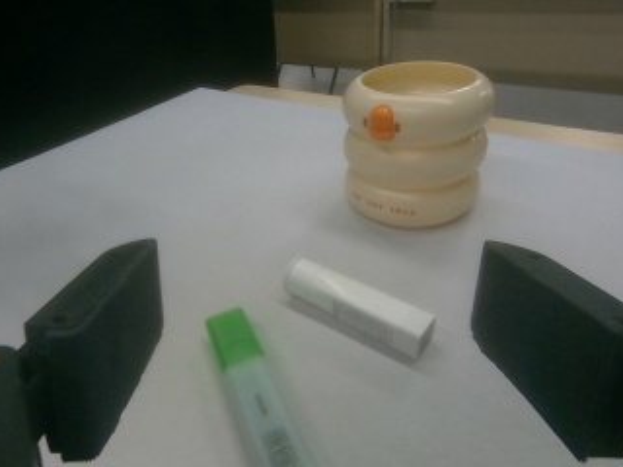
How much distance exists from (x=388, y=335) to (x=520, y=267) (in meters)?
0.15

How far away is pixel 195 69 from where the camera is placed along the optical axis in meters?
1.17

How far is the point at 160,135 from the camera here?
520mm

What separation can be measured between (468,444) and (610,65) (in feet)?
5.30

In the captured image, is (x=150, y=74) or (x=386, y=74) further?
(x=150, y=74)

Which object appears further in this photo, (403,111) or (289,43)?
(289,43)

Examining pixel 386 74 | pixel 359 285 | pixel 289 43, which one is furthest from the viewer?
pixel 289 43

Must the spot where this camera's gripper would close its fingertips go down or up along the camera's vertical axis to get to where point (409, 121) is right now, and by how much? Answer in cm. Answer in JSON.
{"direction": "up", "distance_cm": 7.8}

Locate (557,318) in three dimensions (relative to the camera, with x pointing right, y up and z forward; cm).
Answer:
(4.3, -1.5, 7.7)

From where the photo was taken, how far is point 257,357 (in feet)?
0.71

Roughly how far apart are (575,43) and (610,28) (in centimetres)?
9.0

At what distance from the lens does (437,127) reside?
0.28 m

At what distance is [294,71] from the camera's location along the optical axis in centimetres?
294.4

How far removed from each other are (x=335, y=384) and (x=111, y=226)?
0.25 m

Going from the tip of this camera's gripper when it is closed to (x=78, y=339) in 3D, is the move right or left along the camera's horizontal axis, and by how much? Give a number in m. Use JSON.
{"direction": "left", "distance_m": 0.034}

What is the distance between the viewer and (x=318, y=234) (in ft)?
1.07

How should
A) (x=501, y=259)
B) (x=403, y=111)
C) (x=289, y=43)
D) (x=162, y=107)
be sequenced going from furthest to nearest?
(x=289, y=43), (x=162, y=107), (x=403, y=111), (x=501, y=259)

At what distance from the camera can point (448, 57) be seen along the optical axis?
1622 millimetres

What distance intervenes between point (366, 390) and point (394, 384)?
0.047 ft

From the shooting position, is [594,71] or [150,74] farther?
[594,71]

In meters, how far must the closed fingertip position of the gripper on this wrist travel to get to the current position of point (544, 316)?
0.05

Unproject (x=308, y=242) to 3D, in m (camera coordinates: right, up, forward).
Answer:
(-0.003, -0.007, 0.320)

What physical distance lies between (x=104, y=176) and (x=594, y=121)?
2.35 m

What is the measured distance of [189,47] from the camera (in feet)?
3.73

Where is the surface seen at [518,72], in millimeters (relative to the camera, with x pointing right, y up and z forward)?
(725, 565, 1542)

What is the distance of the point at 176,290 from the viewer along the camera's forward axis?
11.16 inches

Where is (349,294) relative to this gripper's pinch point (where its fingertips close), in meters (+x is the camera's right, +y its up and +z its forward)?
(0.021, -0.028, 0.129)
